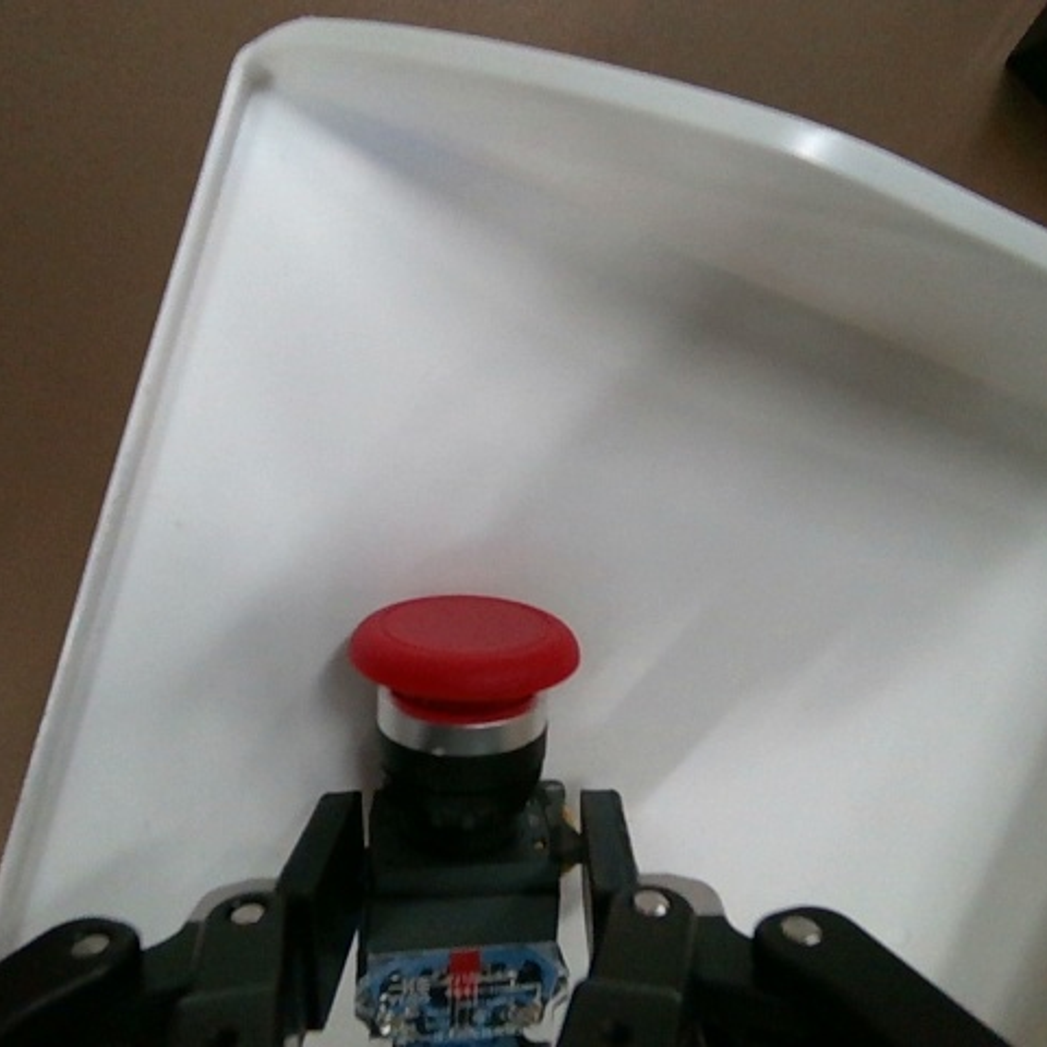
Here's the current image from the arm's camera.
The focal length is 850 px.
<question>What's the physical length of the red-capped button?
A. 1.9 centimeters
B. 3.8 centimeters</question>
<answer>B.</answer>
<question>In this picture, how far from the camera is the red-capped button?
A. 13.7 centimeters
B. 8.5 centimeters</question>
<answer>A.</answer>
